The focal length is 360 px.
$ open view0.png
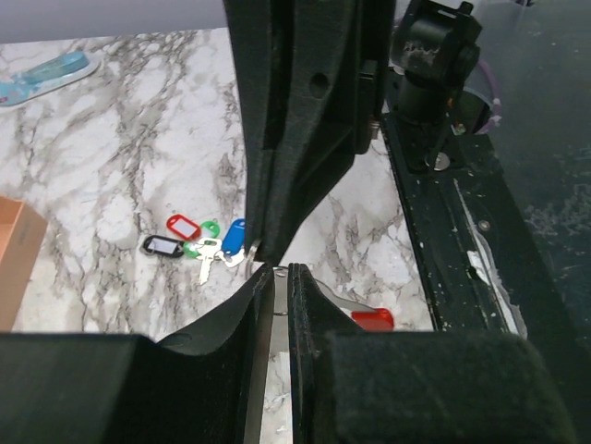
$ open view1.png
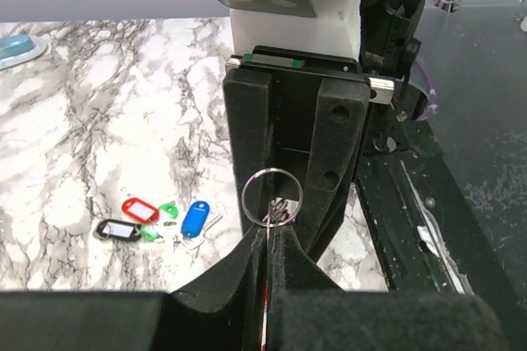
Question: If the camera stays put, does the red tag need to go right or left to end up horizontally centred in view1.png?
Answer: right

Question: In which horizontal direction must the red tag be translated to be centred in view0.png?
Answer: right

